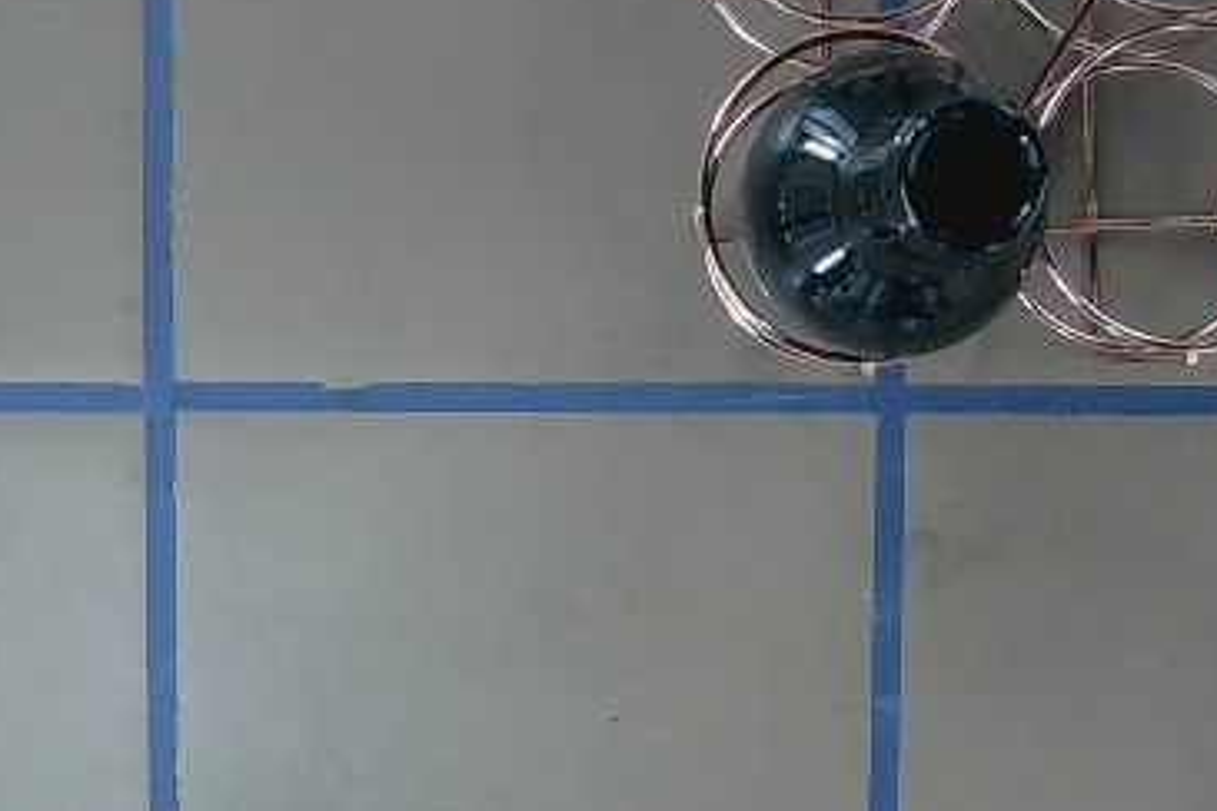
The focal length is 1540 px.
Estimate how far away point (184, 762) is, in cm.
52.0
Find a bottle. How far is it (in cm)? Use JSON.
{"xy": [892, 184], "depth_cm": 26.7}
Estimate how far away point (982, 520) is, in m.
0.517
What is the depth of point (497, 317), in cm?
51.1
